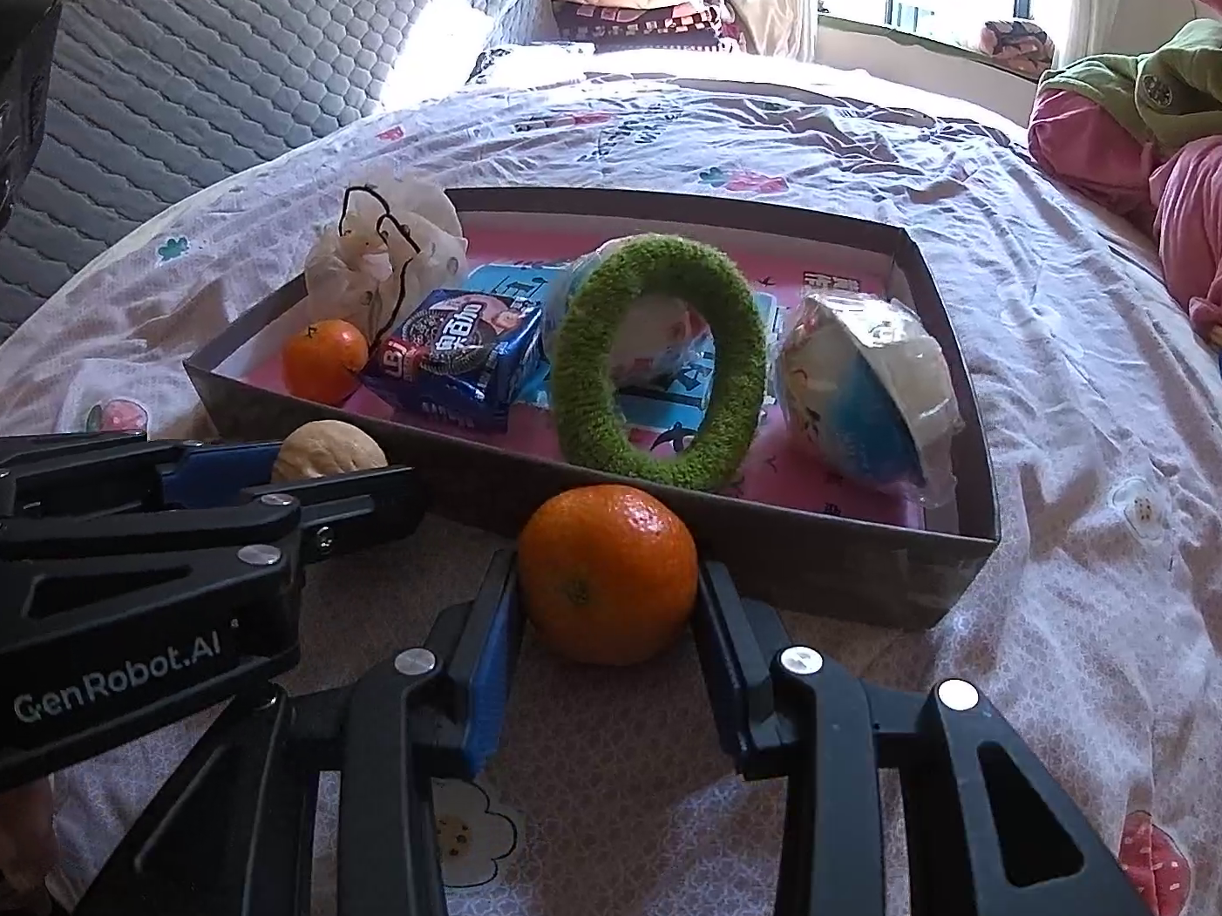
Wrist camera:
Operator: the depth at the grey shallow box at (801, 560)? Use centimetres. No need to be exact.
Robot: 12
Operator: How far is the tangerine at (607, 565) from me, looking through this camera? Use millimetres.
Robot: 97
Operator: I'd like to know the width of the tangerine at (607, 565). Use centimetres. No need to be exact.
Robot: 4
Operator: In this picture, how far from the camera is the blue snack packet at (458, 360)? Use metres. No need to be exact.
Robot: 0.17
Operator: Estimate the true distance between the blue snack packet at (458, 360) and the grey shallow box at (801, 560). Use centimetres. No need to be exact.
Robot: 12
